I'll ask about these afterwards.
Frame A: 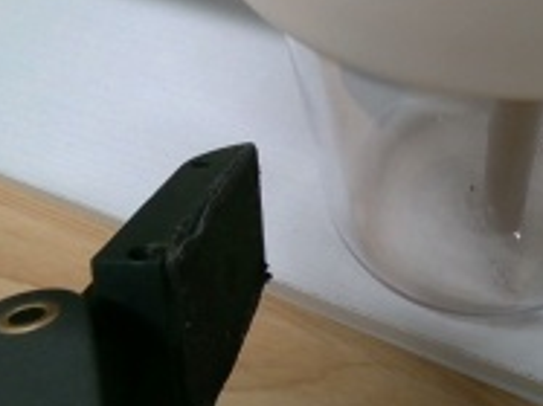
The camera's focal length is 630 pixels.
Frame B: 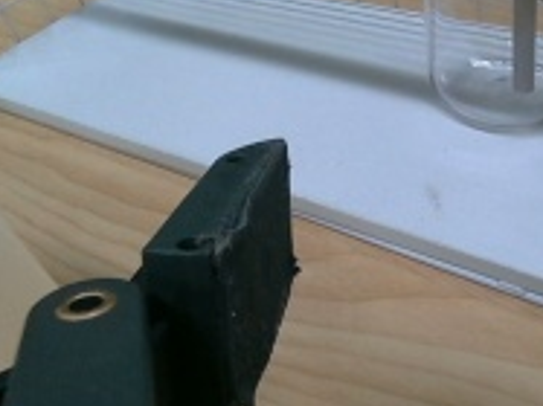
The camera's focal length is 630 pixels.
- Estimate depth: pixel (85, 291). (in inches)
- 2.9 in
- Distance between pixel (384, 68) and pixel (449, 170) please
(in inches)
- 3.3 in
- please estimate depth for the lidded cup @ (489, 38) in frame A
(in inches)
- 2.3 in
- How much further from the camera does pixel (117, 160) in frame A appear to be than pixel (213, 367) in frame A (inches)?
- 4.1 in
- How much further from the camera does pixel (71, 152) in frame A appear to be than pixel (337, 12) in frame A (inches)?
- 5.0 in
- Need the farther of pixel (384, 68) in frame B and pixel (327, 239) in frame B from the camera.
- pixel (384, 68) in frame B
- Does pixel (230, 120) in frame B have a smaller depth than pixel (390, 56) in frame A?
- no
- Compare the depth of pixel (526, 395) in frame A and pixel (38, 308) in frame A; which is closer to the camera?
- pixel (38, 308) in frame A
